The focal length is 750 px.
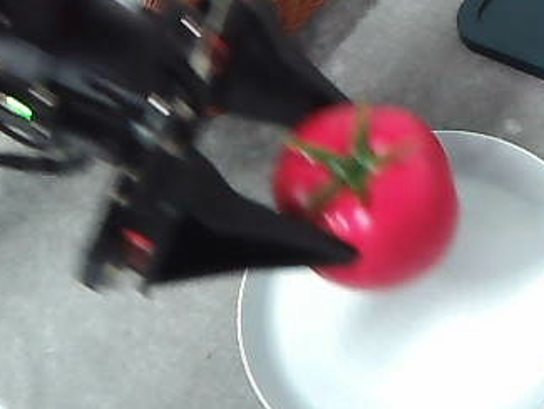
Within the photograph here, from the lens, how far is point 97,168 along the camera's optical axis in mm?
526

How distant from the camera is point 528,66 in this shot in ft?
1.374

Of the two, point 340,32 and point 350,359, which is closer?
point 350,359

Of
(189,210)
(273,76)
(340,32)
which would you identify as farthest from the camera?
(340,32)

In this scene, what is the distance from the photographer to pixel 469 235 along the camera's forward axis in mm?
381

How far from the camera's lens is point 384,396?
0.355m

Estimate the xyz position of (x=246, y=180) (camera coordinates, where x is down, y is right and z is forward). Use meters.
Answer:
(-0.015, -0.015, 0.468)

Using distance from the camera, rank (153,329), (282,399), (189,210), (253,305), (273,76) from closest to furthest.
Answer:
1. (189,210)
2. (273,76)
3. (282,399)
4. (253,305)
5. (153,329)

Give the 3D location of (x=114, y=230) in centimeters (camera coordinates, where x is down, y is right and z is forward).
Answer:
(0.9, -5.5, 27.2)

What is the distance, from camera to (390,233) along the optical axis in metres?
0.282

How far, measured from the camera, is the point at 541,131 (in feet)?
1.320

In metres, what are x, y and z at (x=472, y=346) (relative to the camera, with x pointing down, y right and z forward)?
(0.067, 0.096, 0.351)

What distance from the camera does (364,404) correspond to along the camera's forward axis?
0.357 m

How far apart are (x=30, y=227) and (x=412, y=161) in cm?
32.3

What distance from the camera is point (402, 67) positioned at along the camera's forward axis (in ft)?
1.526

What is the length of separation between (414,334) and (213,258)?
136 millimetres

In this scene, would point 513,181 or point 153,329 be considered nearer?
point 513,181

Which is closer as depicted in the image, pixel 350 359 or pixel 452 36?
pixel 350 359

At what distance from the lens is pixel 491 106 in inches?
16.67

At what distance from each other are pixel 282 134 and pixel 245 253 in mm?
209

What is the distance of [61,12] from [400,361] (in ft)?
0.703

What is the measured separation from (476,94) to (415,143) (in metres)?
0.164
